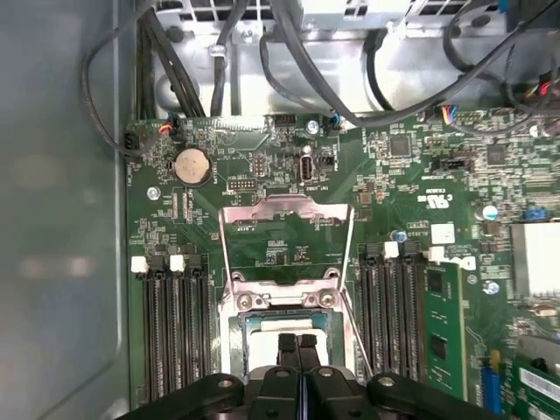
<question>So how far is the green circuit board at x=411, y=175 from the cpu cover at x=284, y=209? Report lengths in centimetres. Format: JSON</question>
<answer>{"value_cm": 7.8}</answer>
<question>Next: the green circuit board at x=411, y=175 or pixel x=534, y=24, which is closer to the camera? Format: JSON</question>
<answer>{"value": "pixel x=534, y=24"}</answer>
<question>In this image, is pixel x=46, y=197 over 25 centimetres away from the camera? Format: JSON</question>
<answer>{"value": false}</answer>
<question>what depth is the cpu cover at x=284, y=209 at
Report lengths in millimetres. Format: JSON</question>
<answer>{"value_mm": 202}</answer>
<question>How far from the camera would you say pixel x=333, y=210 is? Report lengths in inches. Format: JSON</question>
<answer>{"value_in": 8.0}</answer>
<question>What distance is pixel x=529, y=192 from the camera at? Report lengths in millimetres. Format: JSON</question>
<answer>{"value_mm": 205}</answer>
